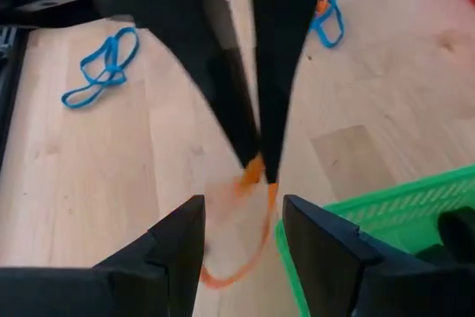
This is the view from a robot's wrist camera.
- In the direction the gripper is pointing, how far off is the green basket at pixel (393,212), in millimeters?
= 61
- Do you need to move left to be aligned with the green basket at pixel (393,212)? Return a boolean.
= false
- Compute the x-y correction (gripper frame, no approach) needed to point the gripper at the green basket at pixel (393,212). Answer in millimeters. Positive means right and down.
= [98, 36]
